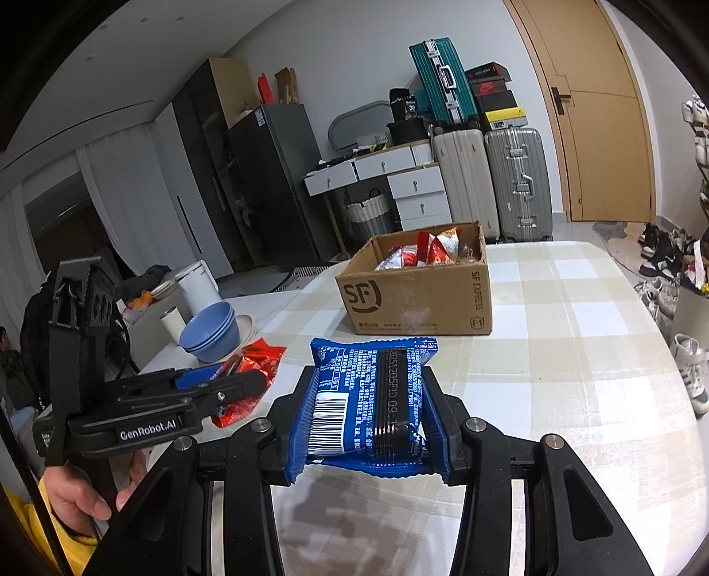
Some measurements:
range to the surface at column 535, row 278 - 41.3 centimetres
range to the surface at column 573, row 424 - 18.9 centimetres
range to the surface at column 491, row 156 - 132.5 centimetres
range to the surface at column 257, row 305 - 87.3 centimetres
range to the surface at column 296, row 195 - 201.1 centimetres
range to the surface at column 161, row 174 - 251.2 centimetres
